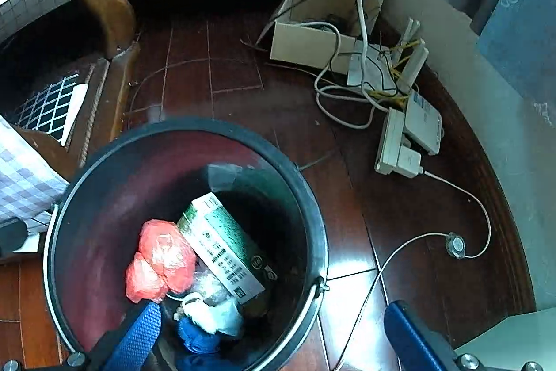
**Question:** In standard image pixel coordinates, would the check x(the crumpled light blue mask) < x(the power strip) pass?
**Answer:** yes

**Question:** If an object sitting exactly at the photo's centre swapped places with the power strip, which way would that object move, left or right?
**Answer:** right

